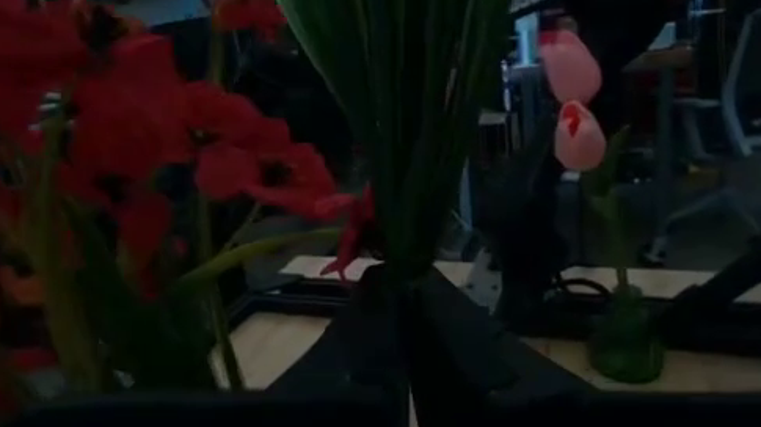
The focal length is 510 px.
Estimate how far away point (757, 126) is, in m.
2.473
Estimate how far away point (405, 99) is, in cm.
9.9
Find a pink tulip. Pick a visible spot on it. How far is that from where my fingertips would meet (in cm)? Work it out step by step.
Where the fingertips would meet: pixel (412, 292), depth ~ 11.0 cm
Pink tulip: pixel (579, 142), depth ~ 30.1 cm
Ahead = object depth - fingertip depth = 30.1 - 11.0 = 19.1 cm
Right of the fingertips ~ 11.7 cm
Down from the fingertips ~ -5.6 cm
Distance = sqrt(ahead**2 + right**2 + down**2) = sqrt(19.1**2 + 11.7**2 + (-5.6)**2) = 23.1 cm
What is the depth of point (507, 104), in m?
2.630
